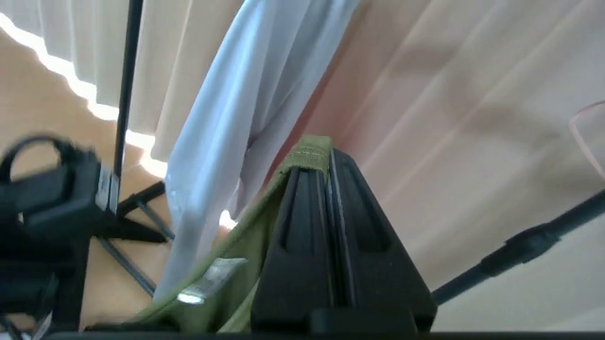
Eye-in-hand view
<question>Can you see whether the point at (441, 110) or the point at (194, 32) is farther from the camera?</question>
<answer>the point at (194, 32)</answer>
<question>Can you see whether the point at (554, 234) or the point at (579, 159) is farther from the camera?</question>
<answer>the point at (579, 159)</answer>
<question>Can you see whether the point at (434, 234) or the point at (373, 42) is farther from the camera?</question>
<answer>the point at (434, 234)</answer>
<question>Quick one: depth of the point at (370, 70), in mm?</question>
<answer>583mm</answer>
<question>Determine the distance from the point at (441, 110) to the point at (370, 70). Measure in mm.</question>
<answer>153mm</answer>
<question>Judging from the image, how far is the point at (434, 234) from the point at (579, 159), in mm?</question>
<answer>323mm</answer>
